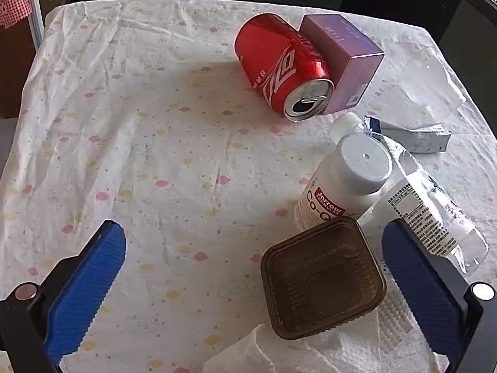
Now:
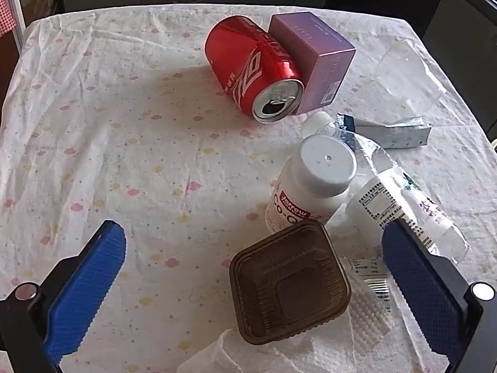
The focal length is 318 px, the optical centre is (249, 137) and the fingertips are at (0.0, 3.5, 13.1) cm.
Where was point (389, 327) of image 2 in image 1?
[412, 326]
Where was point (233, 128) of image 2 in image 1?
[262, 124]
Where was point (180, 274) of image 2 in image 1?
[209, 268]
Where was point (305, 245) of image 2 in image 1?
[336, 242]
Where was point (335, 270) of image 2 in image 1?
[368, 266]
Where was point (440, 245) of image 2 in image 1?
[463, 246]
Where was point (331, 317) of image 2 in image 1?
[361, 313]
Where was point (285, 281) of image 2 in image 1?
[315, 277]
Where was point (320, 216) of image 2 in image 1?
[354, 213]
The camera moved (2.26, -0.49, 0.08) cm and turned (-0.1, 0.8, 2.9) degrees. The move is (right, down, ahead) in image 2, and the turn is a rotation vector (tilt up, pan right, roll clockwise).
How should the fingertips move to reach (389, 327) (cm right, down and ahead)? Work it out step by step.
In image 1: (412, 326)
Lens distortion: too large to triangulate
Depth by eye ≈ 17.6 cm
Right of the camera ≈ 9.7 cm
Down from the camera ≈ 13.2 cm
Offset = (right, down, depth) - fingertips = (9.7, 13.2, 17.6) - (0.0, 3.5, 13.1) = (9.7, 9.7, 4.5) cm
Is that point where the fingertips would close? no
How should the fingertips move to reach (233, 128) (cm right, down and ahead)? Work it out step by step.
In image 1: (262, 124)
Lens distortion: small
Corrected for the turn = (262, 124) rotated by (0.1, -0.8, -2.9) degrees = (257, 123)
Disparity in x = 257 - 233 = 24 px
Pixels from centre = 257 - 249 = 8 px
Depth = (focal length * move right - pixels from centre * move ahead) / disparity = (318 * 2.26 - 8 * 0.08) / 24 = (718.68 - 0.64) / 24 = 718.04 / 24 = 29.9 cm
Right of the camera = (x - centre x) * depth / focal length = (233 - 249) * 29.9 / 318 = -1.5 cm
Down from the camera = (y - centre y) * depth / focal length = (128 - 137) * 29.9 / 318 = -0.8 cm
Offset = (right, down, depth) - fingertips = (-1.5, -0.8, 29.9) - (0.0, 3.5, 13.1) = (-1.5, -4.3, 16.8) cm
Is that point where the fingertips would close? no
